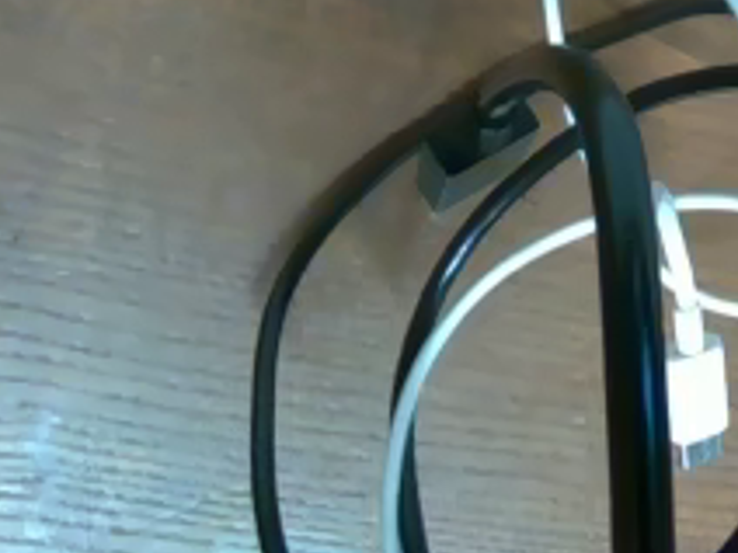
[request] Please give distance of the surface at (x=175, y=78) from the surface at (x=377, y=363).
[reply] 7.3 centimeters
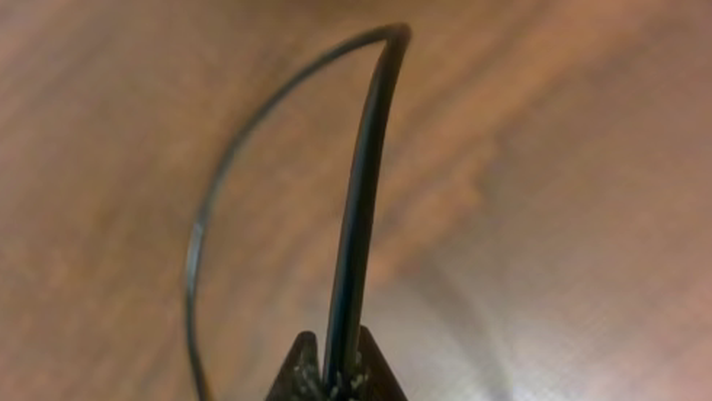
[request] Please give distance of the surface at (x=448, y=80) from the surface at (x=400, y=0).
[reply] 4.5 centimeters
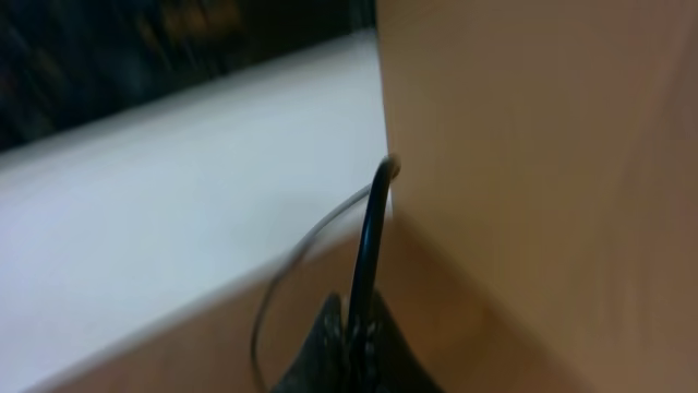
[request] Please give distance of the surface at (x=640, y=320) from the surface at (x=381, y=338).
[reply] 47.7 centimeters
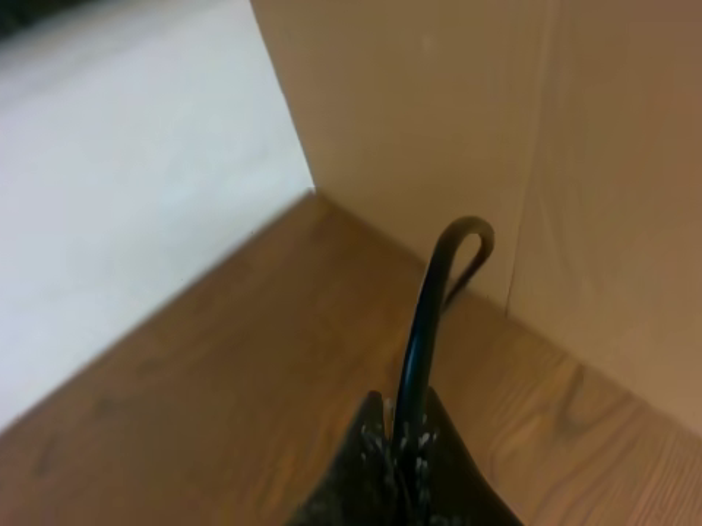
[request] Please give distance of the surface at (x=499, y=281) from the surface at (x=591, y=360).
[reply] 15.1 centimeters
